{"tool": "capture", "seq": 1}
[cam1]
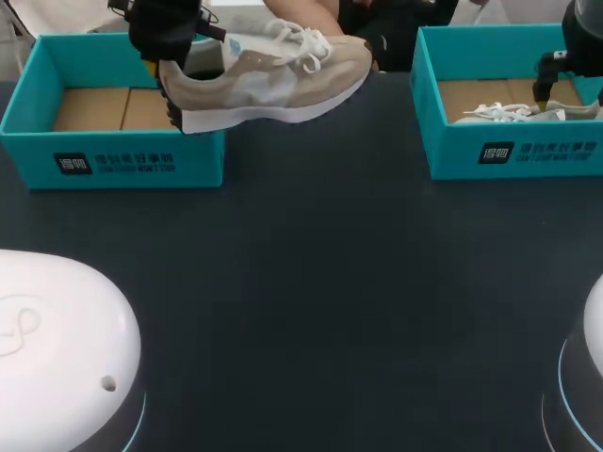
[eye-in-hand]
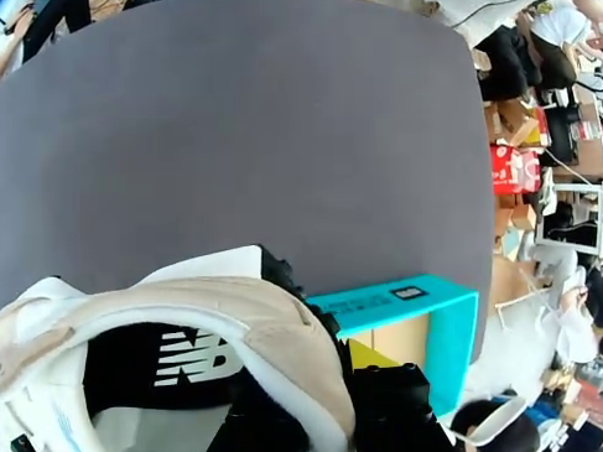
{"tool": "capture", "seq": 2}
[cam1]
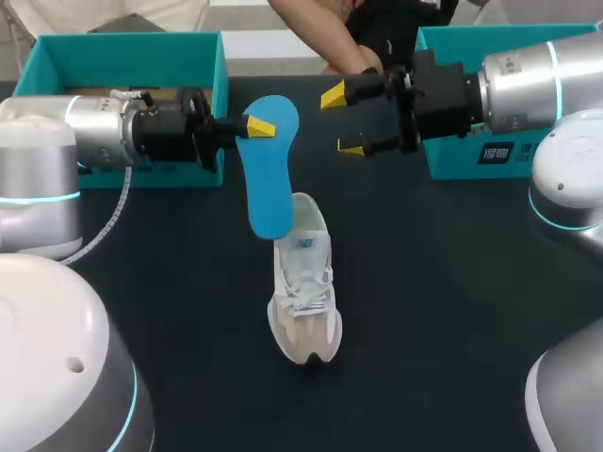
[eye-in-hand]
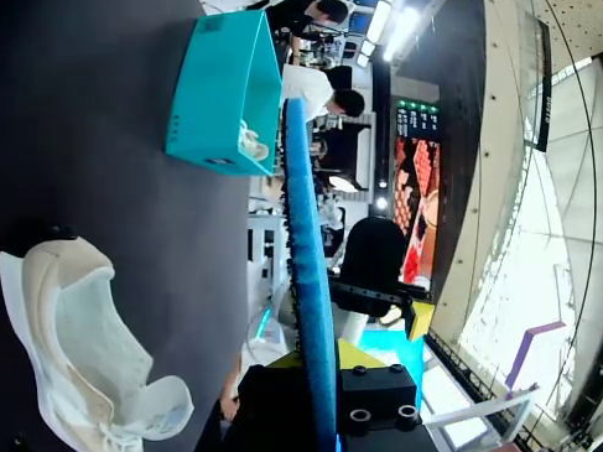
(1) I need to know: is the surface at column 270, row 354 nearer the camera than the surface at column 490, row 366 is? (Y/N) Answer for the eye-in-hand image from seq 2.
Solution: Y
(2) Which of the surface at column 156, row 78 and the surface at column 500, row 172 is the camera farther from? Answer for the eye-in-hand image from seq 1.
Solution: the surface at column 500, row 172
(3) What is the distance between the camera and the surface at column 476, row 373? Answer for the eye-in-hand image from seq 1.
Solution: 1625 mm
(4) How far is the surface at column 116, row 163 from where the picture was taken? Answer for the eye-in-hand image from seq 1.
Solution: 364 mm
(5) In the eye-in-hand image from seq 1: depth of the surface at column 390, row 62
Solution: 451 mm
